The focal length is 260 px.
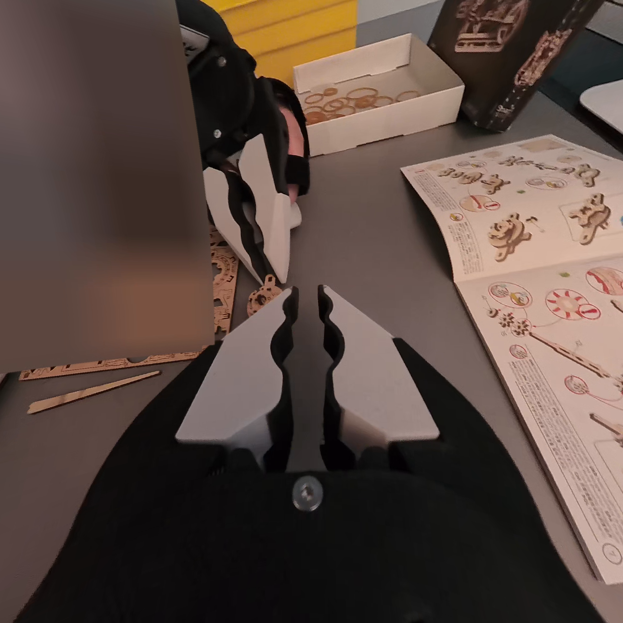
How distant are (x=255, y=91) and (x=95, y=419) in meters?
0.250

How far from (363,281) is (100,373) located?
0.217m

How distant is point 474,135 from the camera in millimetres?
271

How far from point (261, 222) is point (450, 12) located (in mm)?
356

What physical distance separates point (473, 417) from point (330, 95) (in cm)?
46.0

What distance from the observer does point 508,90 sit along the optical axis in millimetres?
226

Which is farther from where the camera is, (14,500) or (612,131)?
(612,131)

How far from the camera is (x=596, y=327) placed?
153 millimetres

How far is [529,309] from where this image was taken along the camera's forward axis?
16.6 cm

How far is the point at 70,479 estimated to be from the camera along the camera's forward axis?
16.6 cm

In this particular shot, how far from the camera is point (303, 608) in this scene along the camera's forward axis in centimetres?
3.8

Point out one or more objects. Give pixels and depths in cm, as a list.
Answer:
- dark kit box (512, 60): 21.9 cm

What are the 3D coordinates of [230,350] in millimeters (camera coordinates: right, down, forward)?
(-28, 14, 90)

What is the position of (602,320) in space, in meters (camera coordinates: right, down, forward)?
(0.172, 0.005, 0.154)

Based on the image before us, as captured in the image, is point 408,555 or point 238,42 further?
point 238,42

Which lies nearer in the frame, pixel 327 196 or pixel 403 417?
pixel 403 417

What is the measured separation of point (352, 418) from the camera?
6.8 cm

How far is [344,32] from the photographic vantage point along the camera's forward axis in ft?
1.183
